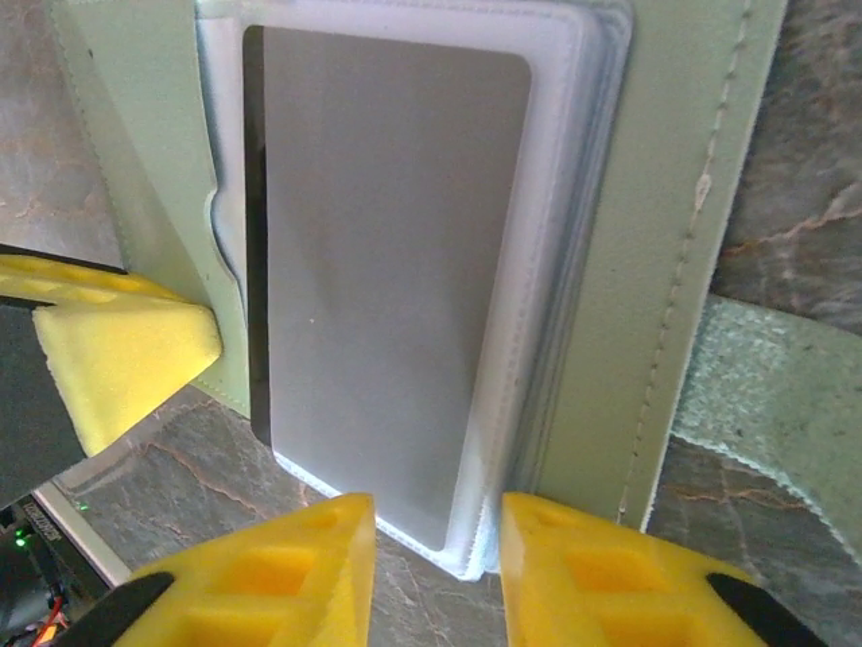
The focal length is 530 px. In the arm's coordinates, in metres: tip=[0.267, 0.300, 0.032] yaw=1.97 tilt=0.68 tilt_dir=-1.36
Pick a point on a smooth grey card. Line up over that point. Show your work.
Smooth grey card: at (383, 268)
Where the gripper would land: (448, 508)
Gap right in the picture ≈ -0.012 m
Gap up in the picture ≈ 0.043 m
Picture right, in the arm's axes = (cos(yaw), sin(yaw)) = (cos(1.97), sin(1.97)) = (-0.389, 0.921)
Picture up, in the arm's axes = (-sin(yaw), cos(yaw)) = (-0.921, -0.389)
Move = gap right × picture right + gap up × picture up = -0.012 × (-0.389, 0.921) + 0.043 × (-0.921, -0.389) = (-0.035, -0.028) m
Goal = tip + move = (0.267, 0.300) + (-0.035, -0.028) = (0.232, 0.272) m
Length of the move = √((-0.035)² + (-0.028)²) = 0.045 m
Lined up before moving (within 0.02 m)? 0.045 ≥ 0.02, so no
